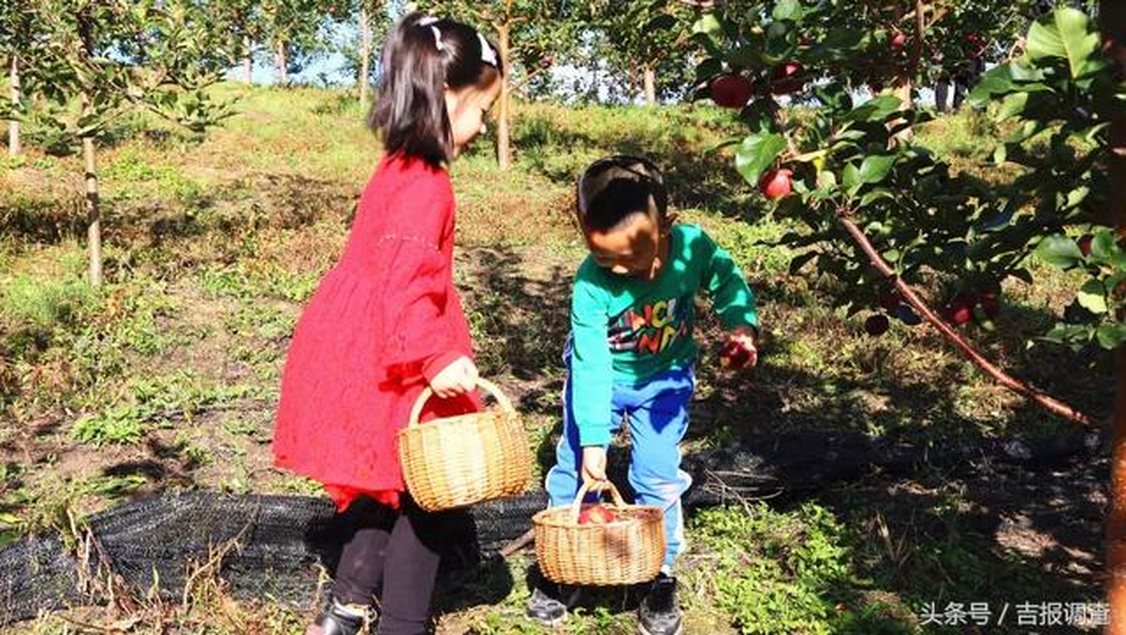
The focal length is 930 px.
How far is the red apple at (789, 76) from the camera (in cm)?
171.1
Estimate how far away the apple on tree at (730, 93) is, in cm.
165.6
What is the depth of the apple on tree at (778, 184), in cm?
169.2
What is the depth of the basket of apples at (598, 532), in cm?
236.1
